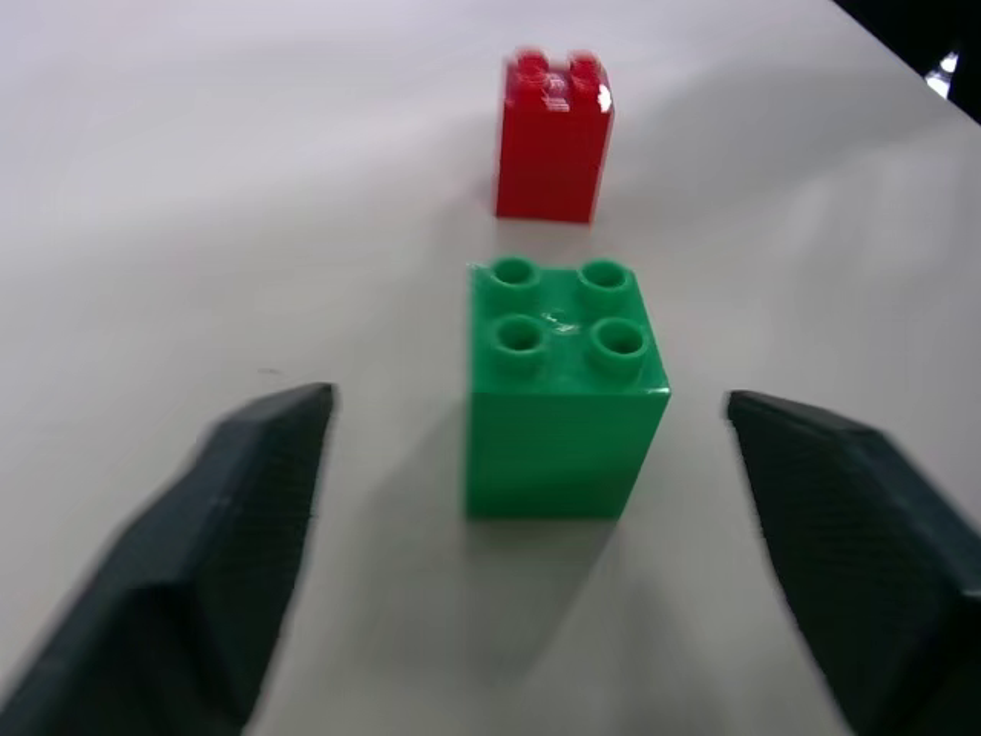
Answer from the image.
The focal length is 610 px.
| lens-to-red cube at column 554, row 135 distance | 183 mm. |
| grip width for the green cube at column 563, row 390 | 32 mm. |
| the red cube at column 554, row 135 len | 48 mm. |
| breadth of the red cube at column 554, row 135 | 33 mm. |
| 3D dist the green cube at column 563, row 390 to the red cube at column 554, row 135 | 113 mm. |
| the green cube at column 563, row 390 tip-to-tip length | 49 mm. |
